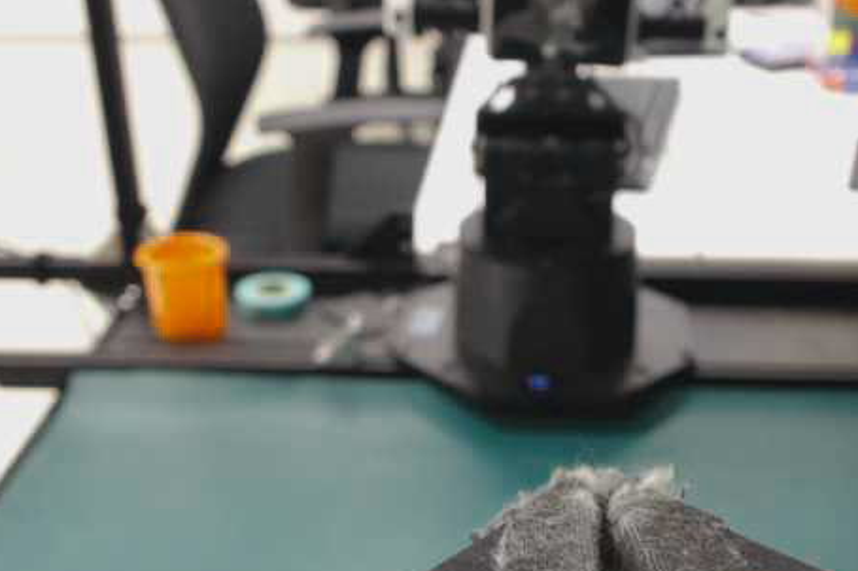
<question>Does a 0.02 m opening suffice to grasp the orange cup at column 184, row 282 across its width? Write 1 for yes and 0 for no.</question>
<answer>0</answer>
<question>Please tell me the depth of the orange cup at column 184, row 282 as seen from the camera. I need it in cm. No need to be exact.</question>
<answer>approximately 83 cm</answer>
